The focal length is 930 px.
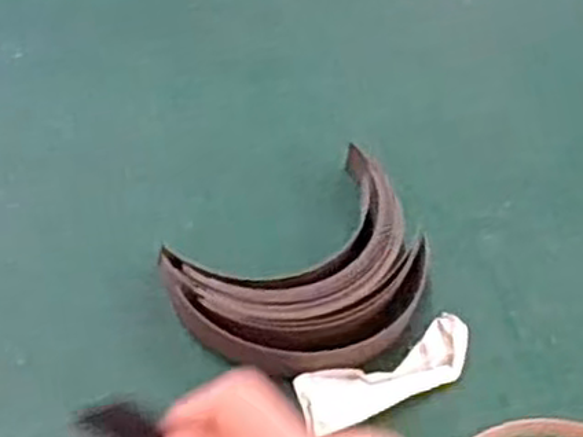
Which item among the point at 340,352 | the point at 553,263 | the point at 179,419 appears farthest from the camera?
the point at 553,263

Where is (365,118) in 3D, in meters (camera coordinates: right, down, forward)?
(0.052, -0.071, 0.671)

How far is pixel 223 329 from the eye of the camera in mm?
535

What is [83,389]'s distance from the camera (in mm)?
524

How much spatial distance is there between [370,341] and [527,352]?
0.314 ft

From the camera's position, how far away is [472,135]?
66.6cm

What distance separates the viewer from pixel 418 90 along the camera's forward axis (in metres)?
0.690

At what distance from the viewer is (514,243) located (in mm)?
614

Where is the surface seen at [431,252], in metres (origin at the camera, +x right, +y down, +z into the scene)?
(0.087, 0.021, 0.596)

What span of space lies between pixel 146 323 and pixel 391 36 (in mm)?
315

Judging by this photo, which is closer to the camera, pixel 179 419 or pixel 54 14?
pixel 179 419

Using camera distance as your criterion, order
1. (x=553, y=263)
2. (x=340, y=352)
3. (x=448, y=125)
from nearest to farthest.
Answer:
(x=340, y=352)
(x=553, y=263)
(x=448, y=125)

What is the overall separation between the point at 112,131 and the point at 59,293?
0.439 feet

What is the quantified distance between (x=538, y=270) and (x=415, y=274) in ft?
0.282

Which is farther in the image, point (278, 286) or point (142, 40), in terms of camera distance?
point (142, 40)

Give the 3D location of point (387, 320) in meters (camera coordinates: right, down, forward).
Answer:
(0.055, 0.060, 0.552)

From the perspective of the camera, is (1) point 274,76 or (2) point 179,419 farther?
(1) point 274,76

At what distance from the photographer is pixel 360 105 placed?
679mm

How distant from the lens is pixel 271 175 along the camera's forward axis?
2.077 ft

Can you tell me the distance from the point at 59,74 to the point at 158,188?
0.134 metres

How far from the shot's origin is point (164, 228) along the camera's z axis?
1.940ft

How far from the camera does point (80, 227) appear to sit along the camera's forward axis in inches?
23.38

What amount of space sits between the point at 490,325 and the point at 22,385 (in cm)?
28.0
